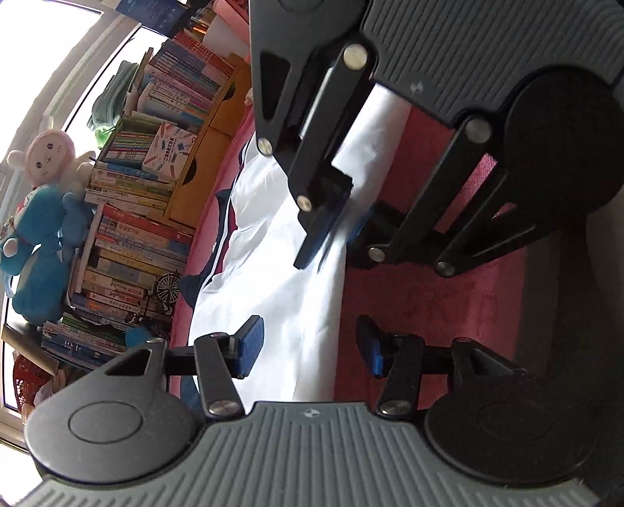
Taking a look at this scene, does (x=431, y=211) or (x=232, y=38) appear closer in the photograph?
(x=431, y=211)

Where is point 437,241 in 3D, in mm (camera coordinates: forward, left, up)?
(92, -43, 4)

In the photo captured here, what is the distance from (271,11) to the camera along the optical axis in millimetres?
65

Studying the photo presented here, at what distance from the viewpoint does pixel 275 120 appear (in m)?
0.090

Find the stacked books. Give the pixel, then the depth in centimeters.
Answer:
(133,250), 54.4 centimeters

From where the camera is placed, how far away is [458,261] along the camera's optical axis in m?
0.088

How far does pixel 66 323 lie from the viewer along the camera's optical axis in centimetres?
41.9

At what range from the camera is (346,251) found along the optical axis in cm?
12.1

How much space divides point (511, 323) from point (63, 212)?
2.343 ft

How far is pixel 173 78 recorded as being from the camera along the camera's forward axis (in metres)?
0.581

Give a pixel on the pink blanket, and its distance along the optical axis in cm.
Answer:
(429,312), 13.1 cm

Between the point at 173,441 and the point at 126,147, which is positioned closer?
the point at 173,441

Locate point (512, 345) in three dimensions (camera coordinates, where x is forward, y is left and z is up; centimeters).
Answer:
(9.4, -8.2, -3.8)

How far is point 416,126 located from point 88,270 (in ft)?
2.057

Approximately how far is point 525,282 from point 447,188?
0.212 feet

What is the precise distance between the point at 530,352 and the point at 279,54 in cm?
14.1

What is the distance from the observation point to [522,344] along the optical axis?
0.091m

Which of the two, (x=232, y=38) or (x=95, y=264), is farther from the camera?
(x=232, y=38)

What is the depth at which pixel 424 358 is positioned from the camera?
8.6 cm
